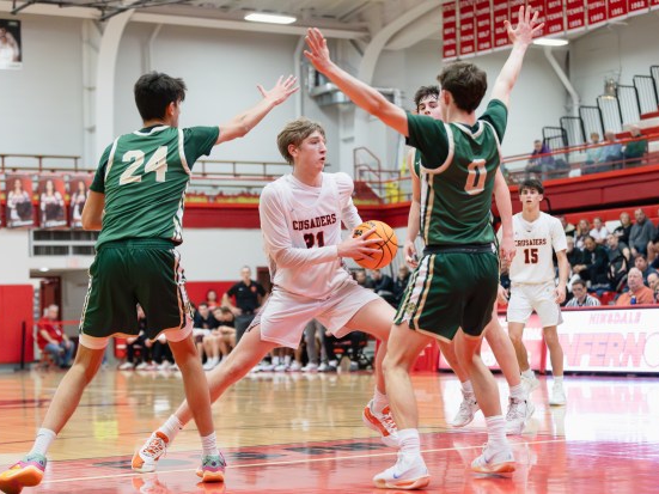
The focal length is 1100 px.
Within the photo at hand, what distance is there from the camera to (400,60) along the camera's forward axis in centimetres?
3236

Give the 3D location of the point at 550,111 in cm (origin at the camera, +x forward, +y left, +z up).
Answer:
(3323, -668, 408)

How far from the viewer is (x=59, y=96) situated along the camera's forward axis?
2959 centimetres

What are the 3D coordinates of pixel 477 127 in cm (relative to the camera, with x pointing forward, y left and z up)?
(547, -74, 59)

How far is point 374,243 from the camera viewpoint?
19.5 feet

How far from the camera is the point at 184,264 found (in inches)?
1094

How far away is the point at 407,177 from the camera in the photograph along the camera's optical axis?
28.9 m

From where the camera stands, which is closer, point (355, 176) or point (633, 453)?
point (633, 453)

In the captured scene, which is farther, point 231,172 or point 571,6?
point 231,172

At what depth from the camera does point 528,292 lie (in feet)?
35.0

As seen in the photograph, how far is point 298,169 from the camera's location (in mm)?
6553

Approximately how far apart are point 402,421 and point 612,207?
733 inches

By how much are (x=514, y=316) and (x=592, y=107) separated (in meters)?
20.4

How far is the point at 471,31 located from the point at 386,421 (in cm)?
2038

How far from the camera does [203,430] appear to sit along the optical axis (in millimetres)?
5857

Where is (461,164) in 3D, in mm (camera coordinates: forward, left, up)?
(5370, -641, 402)

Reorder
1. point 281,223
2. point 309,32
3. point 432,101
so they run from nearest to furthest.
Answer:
point 309,32
point 281,223
point 432,101

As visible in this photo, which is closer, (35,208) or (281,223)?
(281,223)

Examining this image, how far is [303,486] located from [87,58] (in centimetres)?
2579

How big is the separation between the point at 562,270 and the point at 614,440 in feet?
10.5

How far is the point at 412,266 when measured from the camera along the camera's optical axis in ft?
21.6

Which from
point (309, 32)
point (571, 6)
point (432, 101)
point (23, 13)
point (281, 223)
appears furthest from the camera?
point (23, 13)

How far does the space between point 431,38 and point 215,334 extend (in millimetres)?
14504
